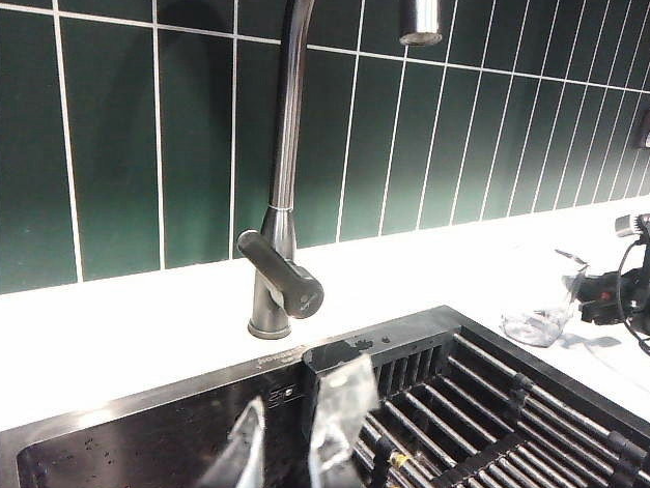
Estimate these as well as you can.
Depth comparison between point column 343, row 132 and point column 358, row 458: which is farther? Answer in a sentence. When point column 343, row 132 and point column 358, row 458 are compared by camera distance, the farther is point column 343, row 132.
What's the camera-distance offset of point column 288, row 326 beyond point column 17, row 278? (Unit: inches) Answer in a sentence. Measured from the camera, point column 288, row 326 sits behind point column 17, row 278 by 3.4 inches.
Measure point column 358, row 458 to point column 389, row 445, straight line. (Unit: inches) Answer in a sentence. A straight line from point column 358, row 458 to point column 389, row 445 would be 2.0 inches long.
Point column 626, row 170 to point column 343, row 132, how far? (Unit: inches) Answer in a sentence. A string stretched from point column 626, row 170 to point column 343, row 132 would measure 32.5 inches.
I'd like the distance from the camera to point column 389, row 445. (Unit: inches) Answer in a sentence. From where the picture was taken, point column 389, row 445 is about 15.0 inches away.
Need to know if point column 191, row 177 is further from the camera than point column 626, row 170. No.
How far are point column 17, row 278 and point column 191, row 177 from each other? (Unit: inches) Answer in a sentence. From point column 17, row 278 to point column 191, row 177 it is 7.0 inches.
